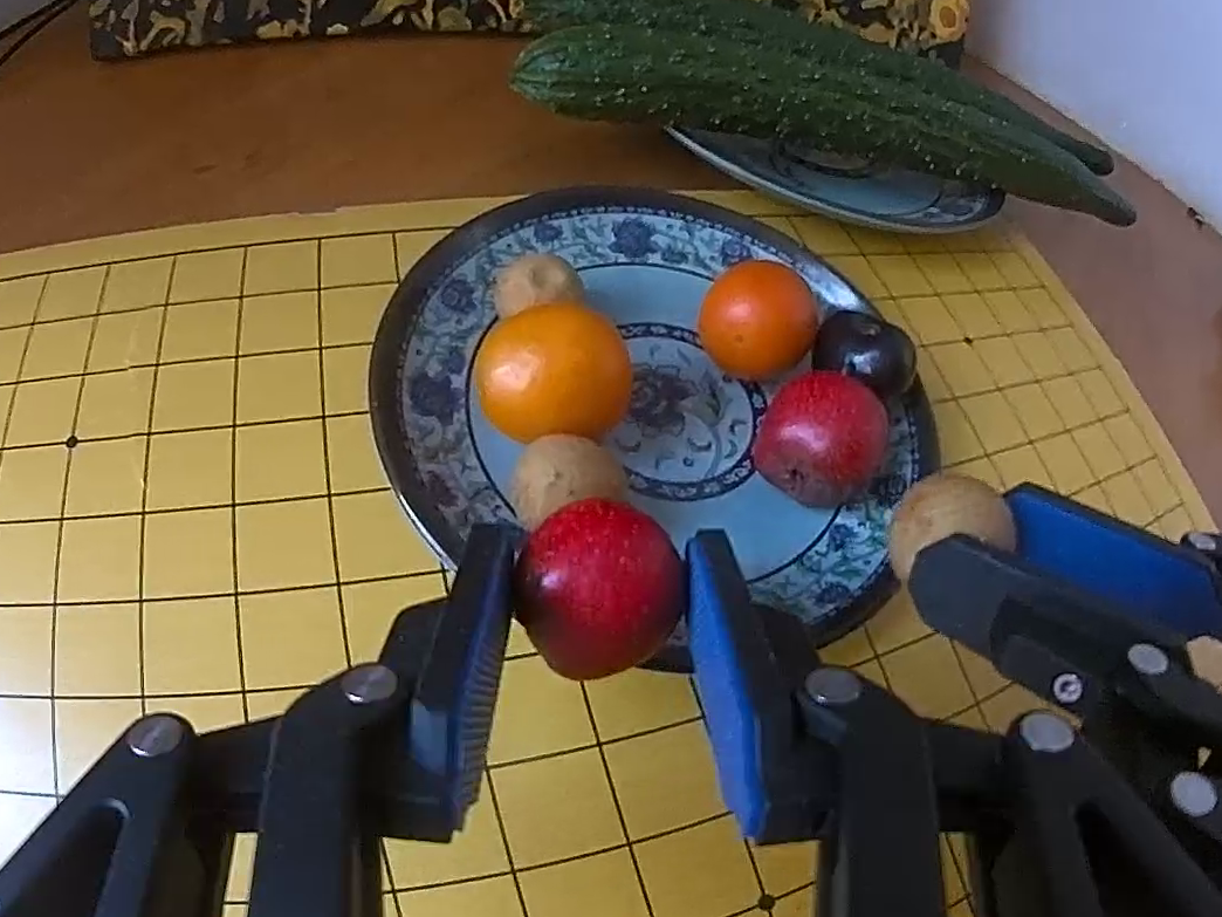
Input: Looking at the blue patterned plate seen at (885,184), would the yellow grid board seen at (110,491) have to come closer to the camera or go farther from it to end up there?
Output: farther
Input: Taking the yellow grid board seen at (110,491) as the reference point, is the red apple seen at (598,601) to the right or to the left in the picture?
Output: right
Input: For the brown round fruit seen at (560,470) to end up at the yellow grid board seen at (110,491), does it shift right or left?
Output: left
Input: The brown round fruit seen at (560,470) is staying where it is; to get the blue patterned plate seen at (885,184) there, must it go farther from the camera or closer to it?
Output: closer
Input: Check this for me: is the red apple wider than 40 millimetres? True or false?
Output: False.
